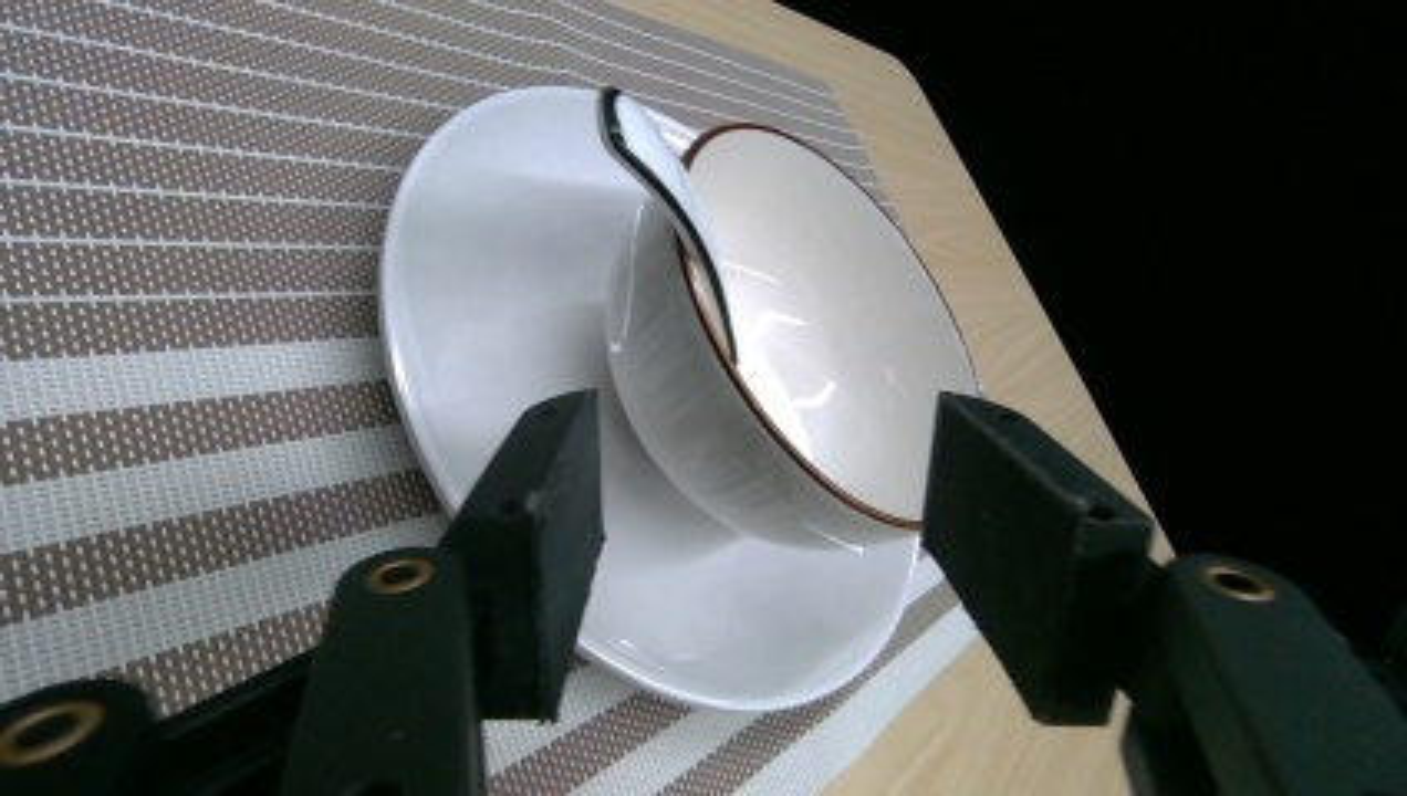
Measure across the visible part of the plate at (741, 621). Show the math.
Physical span ≈ 17.3 cm
Edge pixels: (415, 156), (809, 699)
Span in pixels = √((809 - 415)² + (699 - 156)²) = 671 px
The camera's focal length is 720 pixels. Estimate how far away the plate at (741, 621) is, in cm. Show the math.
Distance = focal length × physical span / span in pixels = 720 × 17.3 / 671 = 18.6 cm
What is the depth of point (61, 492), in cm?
12.3
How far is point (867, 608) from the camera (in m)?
0.226
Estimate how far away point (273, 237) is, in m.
0.166
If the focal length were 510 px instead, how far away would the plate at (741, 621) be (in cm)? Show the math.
Distance = focal length × physical span / span in pixels = 510 × 17.3 / 671 = 13.1 cm
